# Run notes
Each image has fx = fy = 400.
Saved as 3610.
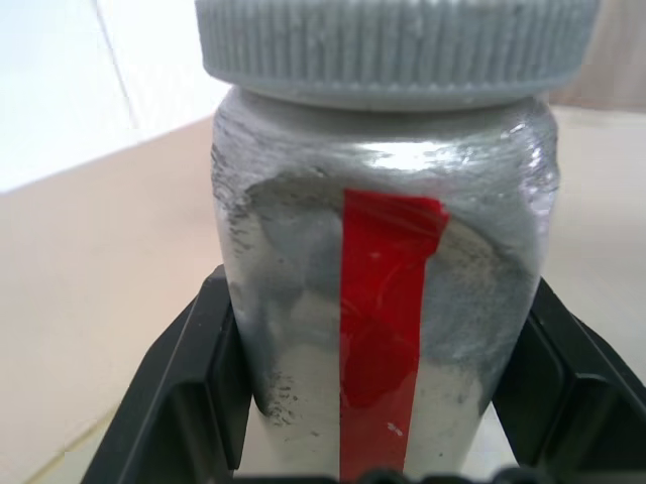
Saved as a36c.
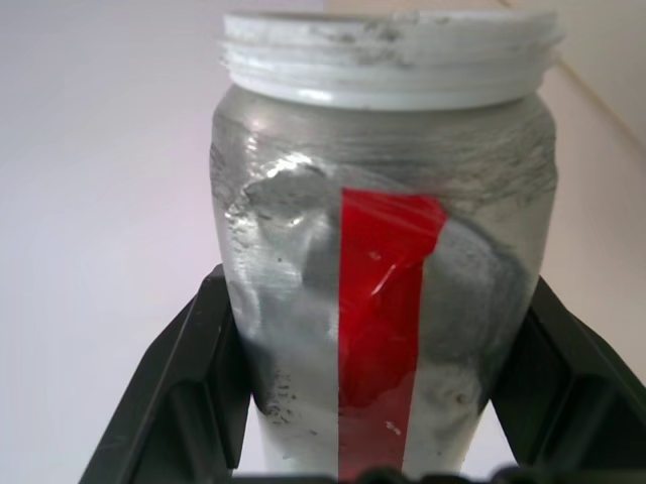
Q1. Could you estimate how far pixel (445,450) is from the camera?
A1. Roughly 2.9 inches from the viewpoint.

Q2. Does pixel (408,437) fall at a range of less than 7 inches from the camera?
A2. yes

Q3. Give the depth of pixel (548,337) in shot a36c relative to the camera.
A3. Around 2.5 inches.

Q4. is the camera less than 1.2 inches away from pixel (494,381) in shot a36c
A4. no

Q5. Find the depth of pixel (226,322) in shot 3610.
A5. Estimated at 2.6 inches.

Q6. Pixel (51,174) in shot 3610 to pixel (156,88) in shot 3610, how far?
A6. Somewhere around 8.1 inches.

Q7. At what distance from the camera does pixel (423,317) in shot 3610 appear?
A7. Roughly 2.3 inches from the viewpoint.

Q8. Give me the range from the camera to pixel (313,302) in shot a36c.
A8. It's about 2.3 inches away.

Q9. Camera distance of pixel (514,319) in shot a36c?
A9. The depth is 2.5 inches.

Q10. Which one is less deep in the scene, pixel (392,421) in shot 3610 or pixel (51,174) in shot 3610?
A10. Should be pixel (392,421) in shot 3610.

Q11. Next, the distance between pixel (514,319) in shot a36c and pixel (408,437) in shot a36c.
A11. It's about 1.1 inches.

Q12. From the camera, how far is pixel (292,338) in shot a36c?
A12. 2.4 inches, roughly.

